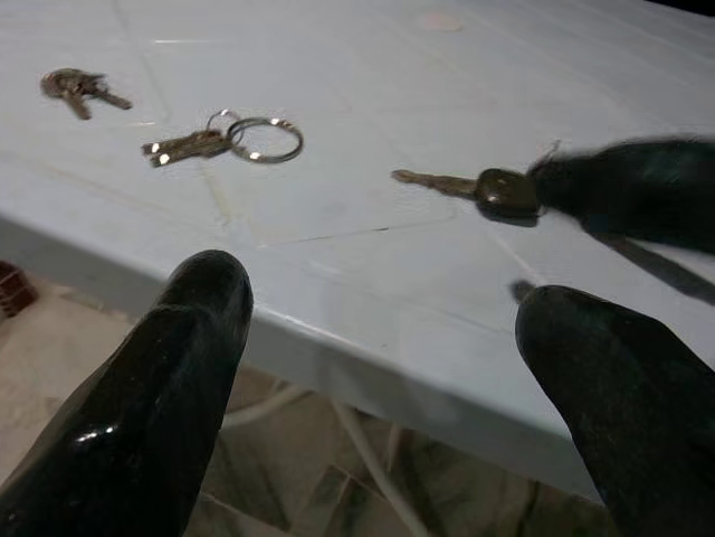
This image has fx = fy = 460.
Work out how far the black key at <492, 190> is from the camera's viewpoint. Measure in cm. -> 23 cm
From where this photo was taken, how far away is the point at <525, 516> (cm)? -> 83 cm
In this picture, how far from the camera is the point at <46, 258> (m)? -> 0.20 m
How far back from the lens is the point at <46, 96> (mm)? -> 252 mm
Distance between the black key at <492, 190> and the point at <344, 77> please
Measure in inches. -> 6 in
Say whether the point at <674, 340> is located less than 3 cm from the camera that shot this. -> No
